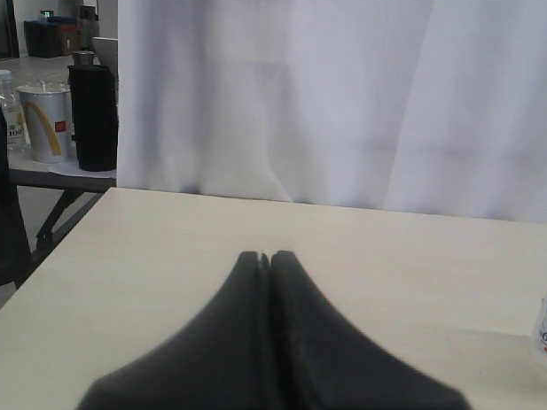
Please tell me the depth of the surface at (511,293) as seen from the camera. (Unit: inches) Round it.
The surface at (511,293) sits about 21 in away.
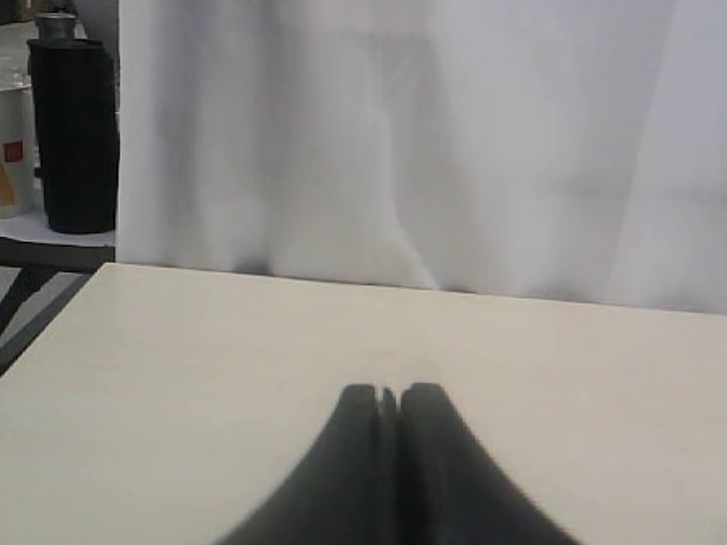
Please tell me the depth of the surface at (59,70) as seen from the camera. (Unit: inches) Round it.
The surface at (59,70) sits about 30 in away.
